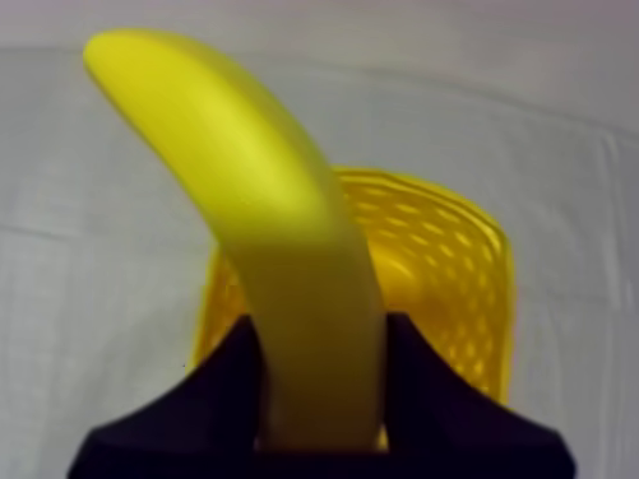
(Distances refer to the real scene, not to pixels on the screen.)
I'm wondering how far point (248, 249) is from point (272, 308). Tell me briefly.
approx 15mm
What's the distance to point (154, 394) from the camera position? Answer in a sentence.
It's about 334mm away.
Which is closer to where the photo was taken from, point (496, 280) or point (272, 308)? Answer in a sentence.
Point (272, 308) is closest.
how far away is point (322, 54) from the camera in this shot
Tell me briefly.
Approximately 425mm.
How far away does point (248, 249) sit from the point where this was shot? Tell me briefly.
Looks like 105mm.
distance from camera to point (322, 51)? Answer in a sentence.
It's 423mm away.
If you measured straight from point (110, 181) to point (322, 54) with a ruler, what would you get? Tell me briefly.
Roughly 216mm in a straight line.
